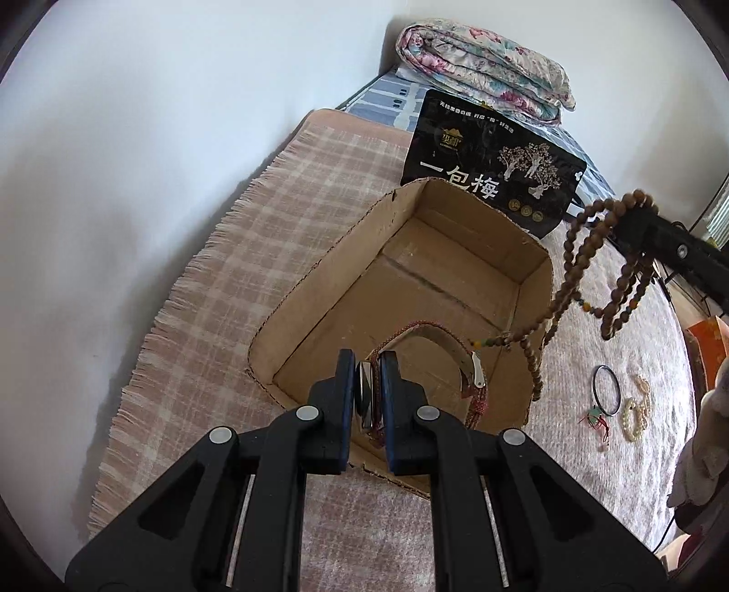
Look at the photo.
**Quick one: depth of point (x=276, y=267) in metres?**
About 0.259 m.

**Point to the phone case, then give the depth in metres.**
Not in view.

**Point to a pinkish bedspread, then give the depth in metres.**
(x=592, y=364), 0.253 m

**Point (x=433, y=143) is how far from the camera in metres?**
About 0.307 m.

